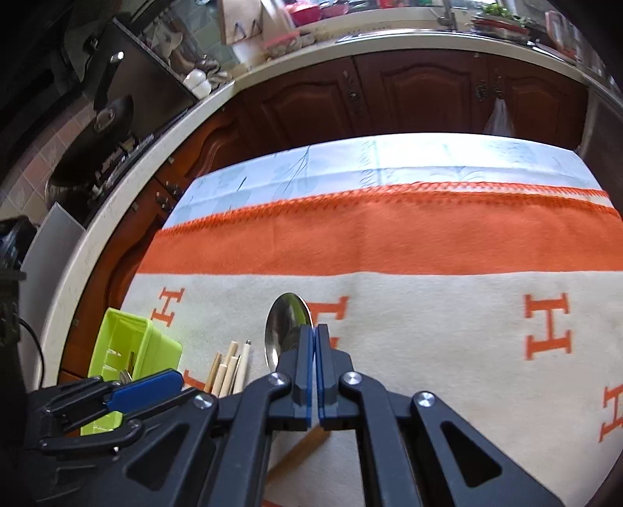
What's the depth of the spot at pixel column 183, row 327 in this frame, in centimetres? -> The camera is 20.2 cm from the spot at pixel column 183, row 327.
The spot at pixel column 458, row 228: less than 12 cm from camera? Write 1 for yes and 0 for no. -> 0
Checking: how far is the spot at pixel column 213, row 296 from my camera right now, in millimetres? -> That's 209 mm.
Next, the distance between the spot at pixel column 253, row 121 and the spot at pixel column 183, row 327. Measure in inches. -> It comes to 27.4 in.
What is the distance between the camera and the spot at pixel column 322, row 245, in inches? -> Roughly 7.7 in from the viewpoint.
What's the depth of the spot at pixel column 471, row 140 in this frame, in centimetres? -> It's 21.2 cm away.
